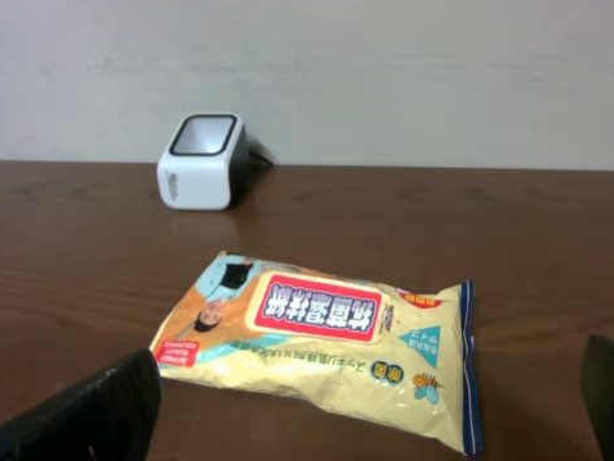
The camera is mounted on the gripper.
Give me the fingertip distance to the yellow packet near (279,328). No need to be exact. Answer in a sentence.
I'd put it at 19 cm.
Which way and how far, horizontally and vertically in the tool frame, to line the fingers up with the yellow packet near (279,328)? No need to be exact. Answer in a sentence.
Move the gripper 5 cm to the left and 10 cm down.
